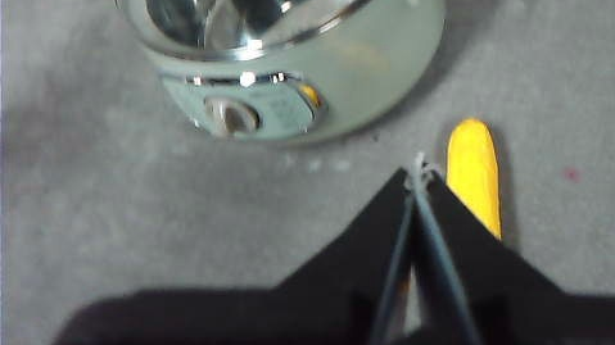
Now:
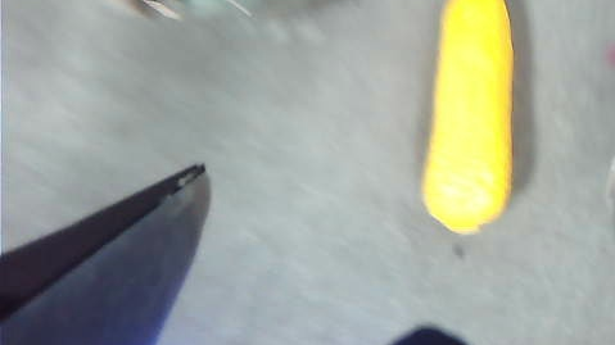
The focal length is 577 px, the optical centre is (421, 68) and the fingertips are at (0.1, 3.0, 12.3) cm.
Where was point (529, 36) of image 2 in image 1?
[509, 163]
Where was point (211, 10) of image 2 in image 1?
[275, 131]
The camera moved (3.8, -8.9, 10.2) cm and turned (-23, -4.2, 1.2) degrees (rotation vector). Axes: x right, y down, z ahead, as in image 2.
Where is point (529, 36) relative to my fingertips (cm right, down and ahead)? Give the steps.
Match in image 1: (509, 163)
Lens distortion: small
With the camera's turn undone = (509, 163) rotated by (23, 4.2, -1.2) degrees = (555, -75)
Shift in y = -75 − 36 = -111 px
Pixels from centre = -75 − 68 = -143 px
Depth = (focal length × move down − pixels from centre × move ahead) / shift = (577 × (-8.9) − (-143) × 10.2) / (-111) = (-5135.3 − (-1458.6)) / (-111) = -3676.7 / (-111) = 33.1 cm
Right of the camera = (x − centre x) × depth / focal length = (529 − 421) × 33.1 / 577 = 6.2 cm
Down from the camera = (y − centre y) × depth / focal length = (36 − 68) × 33.1 / 577 = -1.8 cm
Offset = (right, down, depth) − fingertips = (6.2, -1.8, 33.1) − (0.1, 3.0, 12.3) = (6.1, -4.8, 20.8) cm
Between the fingers? no
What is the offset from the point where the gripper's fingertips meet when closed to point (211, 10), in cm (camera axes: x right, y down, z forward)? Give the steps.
Match in image 1: (275, 131)
Lens distortion: small
With the camera's turn undone = (275, 131) rotated by (23, 4.2, -1.2) degrees = (314, -102)
Shift in y = -102 − 10 = -112 px
Pixels from centre = -102 − 68 = -170 px
Depth = (focal length × move down − pixels from centre × move ahead) / shift = (577 × (-8.9) − (-170) × 10.2) / (-112) = (-5135.3 − (-1734)) / (-112) = -3401.3 / (-112) = 30.4 cm
Right of the camera = (x − centre x) × depth / focal length = (211 − 421) × 30.4 / 577 = -11.1 cm
Down from the camera = (y − centre y) × depth / focal length = (10 − 68) × 30.4 / 577 = -3.1 cm
Offset = (right, down, depth) − fingertips = (-11.1, -3.1, 30.4) − (0.1, 3.0, 12.3) = (-11.2, -6.1, 18.1) cm
Between the fingers? no
